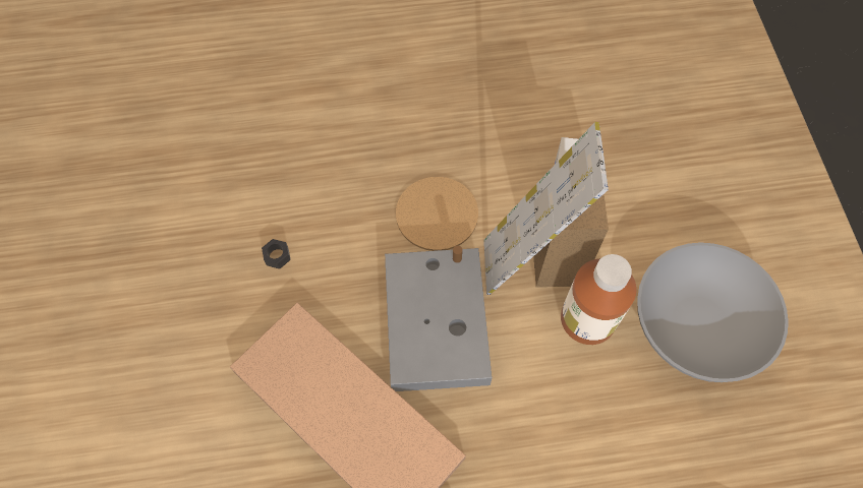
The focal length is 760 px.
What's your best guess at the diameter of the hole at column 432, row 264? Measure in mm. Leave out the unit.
14
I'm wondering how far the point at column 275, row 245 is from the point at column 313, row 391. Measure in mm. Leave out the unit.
166
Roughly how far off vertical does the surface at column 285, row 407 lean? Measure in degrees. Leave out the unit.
90
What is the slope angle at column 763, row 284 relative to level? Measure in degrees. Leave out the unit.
70
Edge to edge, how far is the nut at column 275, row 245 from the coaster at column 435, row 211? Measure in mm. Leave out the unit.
117
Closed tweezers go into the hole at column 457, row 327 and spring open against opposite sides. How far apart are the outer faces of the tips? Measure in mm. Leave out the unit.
17
